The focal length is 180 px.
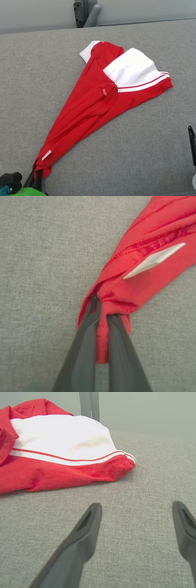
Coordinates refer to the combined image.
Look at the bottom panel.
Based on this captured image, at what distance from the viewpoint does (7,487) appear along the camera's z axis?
0.758 ft

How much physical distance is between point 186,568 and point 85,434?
0.729 ft

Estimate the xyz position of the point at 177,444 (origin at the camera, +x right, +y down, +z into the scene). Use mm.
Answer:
(171, -98, 361)

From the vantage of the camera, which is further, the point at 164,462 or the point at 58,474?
the point at 164,462

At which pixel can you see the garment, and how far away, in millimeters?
(7, 461), 249 millimeters

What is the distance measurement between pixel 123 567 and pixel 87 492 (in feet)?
0.356

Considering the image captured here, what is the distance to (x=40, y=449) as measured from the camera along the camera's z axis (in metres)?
0.263

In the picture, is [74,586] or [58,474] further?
[58,474]

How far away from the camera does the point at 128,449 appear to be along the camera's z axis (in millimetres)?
333

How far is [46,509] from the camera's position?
8.58 inches

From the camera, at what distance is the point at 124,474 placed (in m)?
0.246

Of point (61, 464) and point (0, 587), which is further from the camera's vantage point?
point (61, 464)

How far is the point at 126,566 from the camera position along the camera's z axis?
16.3cm

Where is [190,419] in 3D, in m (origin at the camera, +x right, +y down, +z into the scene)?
(0.365, -0.281, 0.658)

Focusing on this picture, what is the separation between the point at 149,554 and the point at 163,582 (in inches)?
1.12

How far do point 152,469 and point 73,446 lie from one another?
126 mm

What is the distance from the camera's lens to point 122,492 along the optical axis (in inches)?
9.21

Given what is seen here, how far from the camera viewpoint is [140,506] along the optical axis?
214 mm
